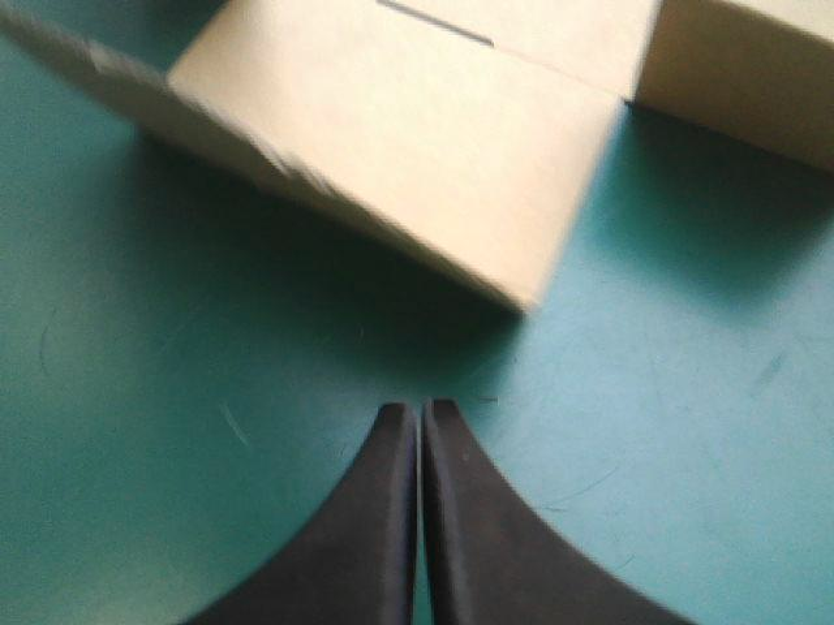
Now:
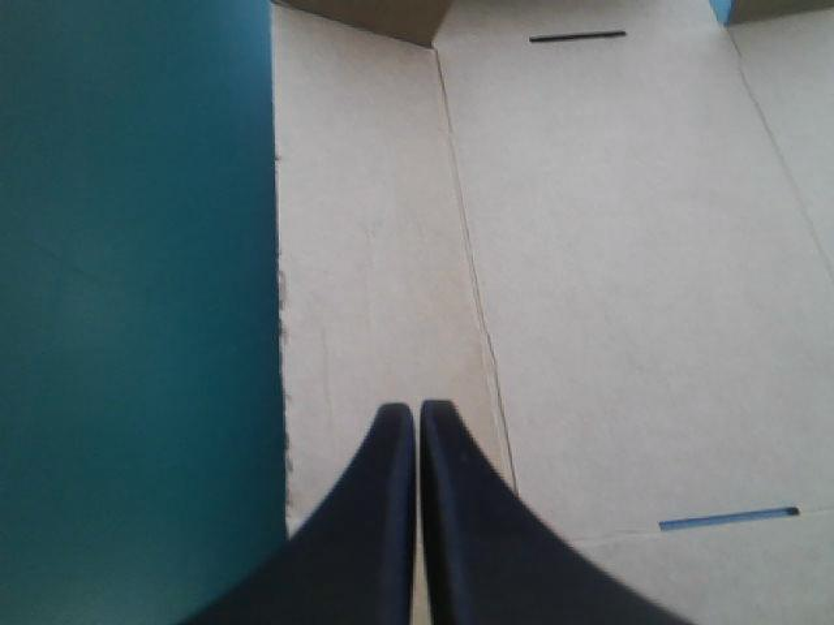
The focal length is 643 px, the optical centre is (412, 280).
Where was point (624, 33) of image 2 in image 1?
out of view
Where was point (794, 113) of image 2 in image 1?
out of view
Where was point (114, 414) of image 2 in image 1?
out of view
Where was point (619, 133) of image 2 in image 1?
out of view
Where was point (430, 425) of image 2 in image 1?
on the gripper
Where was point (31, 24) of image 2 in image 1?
out of view
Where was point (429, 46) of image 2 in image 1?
out of view
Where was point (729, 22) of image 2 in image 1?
out of view
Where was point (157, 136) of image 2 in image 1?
out of view
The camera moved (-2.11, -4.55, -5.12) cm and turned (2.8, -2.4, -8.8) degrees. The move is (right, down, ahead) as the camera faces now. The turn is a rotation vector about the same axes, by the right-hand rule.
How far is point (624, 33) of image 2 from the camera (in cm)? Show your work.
In image 1: out of view, so can't triangulate
Depth ≈ 39.5 cm
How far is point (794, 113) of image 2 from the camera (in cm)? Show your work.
In image 1: out of view, so can't triangulate
Depth ≈ 36.6 cm
